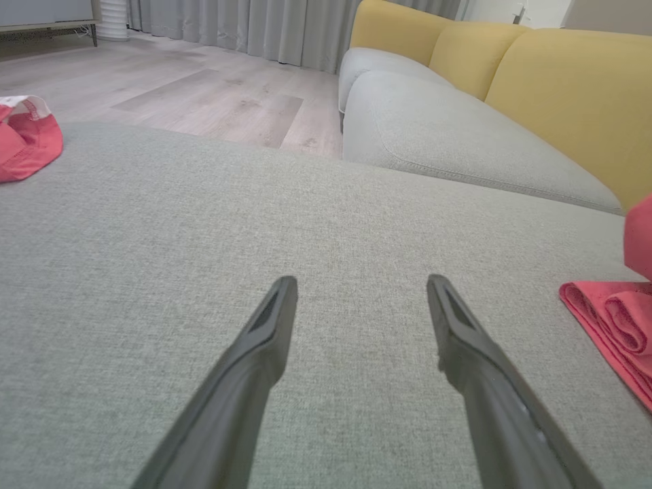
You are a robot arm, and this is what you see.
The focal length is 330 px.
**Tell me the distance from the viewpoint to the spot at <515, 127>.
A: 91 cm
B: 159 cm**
A: 91 cm

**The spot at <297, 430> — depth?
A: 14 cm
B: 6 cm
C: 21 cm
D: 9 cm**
A: 14 cm

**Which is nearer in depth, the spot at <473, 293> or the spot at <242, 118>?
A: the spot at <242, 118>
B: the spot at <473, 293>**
B: the spot at <473, 293>

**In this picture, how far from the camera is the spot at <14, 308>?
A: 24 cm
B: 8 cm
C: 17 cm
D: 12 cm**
C: 17 cm

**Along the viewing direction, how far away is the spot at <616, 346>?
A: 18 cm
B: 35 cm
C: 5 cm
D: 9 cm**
A: 18 cm

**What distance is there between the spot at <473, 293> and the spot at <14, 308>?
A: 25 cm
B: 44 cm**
A: 25 cm

